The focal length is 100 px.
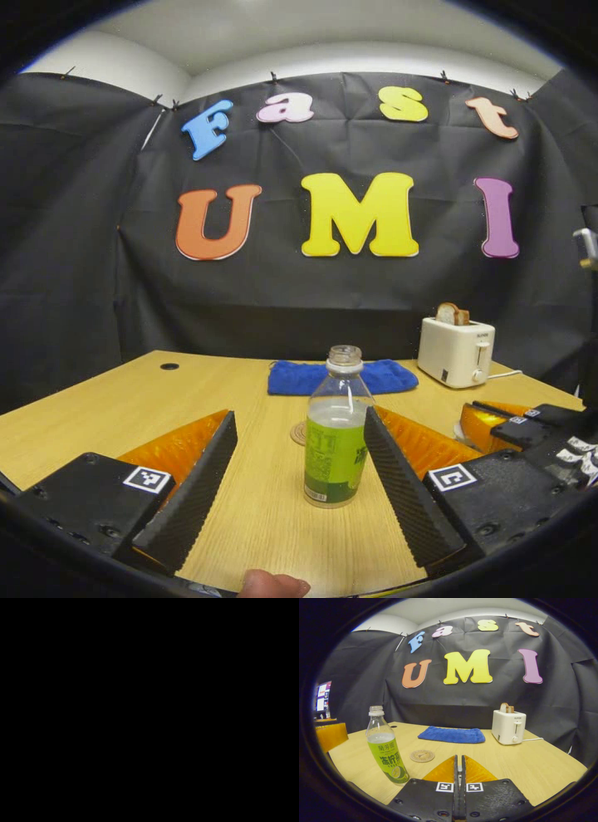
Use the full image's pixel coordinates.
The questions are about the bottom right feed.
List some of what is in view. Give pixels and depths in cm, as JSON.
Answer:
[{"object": "coaster", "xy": [422, 755], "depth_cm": 31.2}]

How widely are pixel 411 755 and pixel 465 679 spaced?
61.4 centimetres

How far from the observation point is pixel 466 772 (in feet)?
0.296

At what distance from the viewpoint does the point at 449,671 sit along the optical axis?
2.344 ft

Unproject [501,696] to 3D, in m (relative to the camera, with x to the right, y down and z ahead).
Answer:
(0.333, -0.101, 0.562)

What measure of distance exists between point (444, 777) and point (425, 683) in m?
0.805

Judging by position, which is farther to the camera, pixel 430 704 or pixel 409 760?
pixel 430 704

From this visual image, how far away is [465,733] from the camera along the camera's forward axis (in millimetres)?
530

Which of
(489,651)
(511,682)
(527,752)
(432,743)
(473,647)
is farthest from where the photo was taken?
(473,647)

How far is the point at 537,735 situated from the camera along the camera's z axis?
0.460 metres

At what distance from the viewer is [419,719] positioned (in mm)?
808

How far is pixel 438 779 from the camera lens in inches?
2.97

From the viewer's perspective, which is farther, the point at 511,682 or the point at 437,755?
the point at 511,682

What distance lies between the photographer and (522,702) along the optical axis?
508mm

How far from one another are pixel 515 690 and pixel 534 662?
30.7 cm

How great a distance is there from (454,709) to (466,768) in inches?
23.37

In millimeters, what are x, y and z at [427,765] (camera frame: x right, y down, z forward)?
(-73, 192, 255)

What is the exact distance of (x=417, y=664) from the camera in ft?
2.774
